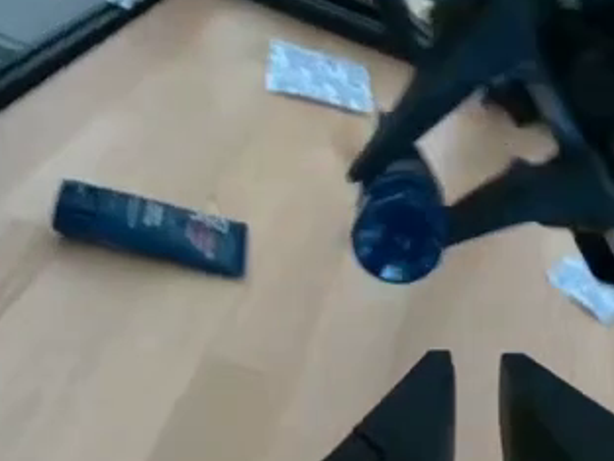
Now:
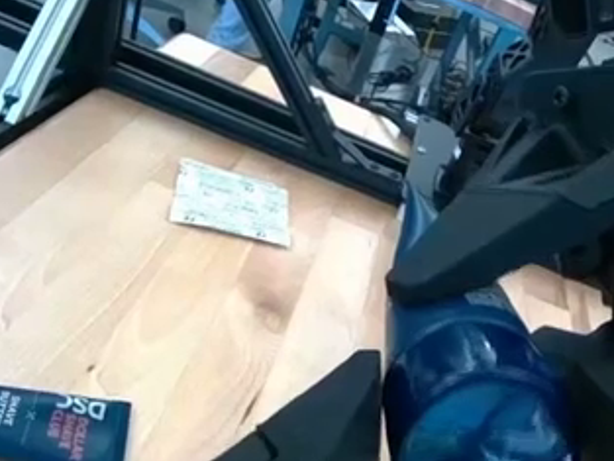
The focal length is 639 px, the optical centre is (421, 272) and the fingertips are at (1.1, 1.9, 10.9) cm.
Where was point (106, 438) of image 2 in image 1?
[231, 246]
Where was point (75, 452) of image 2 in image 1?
[208, 252]
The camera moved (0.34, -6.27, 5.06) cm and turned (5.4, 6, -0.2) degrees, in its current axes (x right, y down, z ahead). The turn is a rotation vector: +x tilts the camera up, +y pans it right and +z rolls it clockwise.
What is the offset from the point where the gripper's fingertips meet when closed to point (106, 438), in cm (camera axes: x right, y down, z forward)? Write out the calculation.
In image 1: (231, 246)
Lens distortion: small
Without the rotation = (231, 246) rotated by (-5.4, -6, 0.2) degrees = (155, 306)
Disparity in y = 306 - 438 = -132 px
Pixels from centre = 306 - 272 = 34 px
Depth = (focal length × move down - pixels from centre × move ahead) / disparity = (639 × (-6.27) - 34 × 5.06) / (-132) = (-4006.53 - 172.04) / (-132) = -4178.57 / (-132) = 31.7 cm
Right of the camera = (x - centre x) × depth / focal length = (106 - 421) × 31.7 / 639 = -15.6 cm
Down from the camera = (y - centre y) × depth / focal length = (438 - 272) × 31.7 / 639 = 8.2 cm
Offset = (right, down, depth) - fingertips = (-15.6, 8.2, 31.7) - (1.1, 1.9, 10.9) = (-16.7, 6.3, 20.8) cm
Would closing now pinch that exact spot? no
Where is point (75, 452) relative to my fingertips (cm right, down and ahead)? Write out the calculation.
In image 1: (208, 252)
Lens distortion: small
Without the rotation = (208, 252) rotated by (-5.4, -6, 0.2) degrees = (130, 312)
Disparity in y = 312 - 452 = -140 px
Pixels from centre = 312 - 272 = 40 px
Depth = (focal length × move down - pixels from centre × move ahead) / disparity = (639 × (-6.27) - 40 × 5.06) / (-140) = (-4006.53 - 202.4) / (-140) = -4208.93 / (-140) = 30.1 cm
Right of the camera ≈ -16.5 cm
Down from the camera ≈ 8.5 cm
Offset = (right, down, depth) - fingertips = (-16.5, 8.5, 30.1) - (1.1, 1.9, 10.9) = (-17.6, 6.6, 19.2) cm
Would closing now pinch that exact spot? no
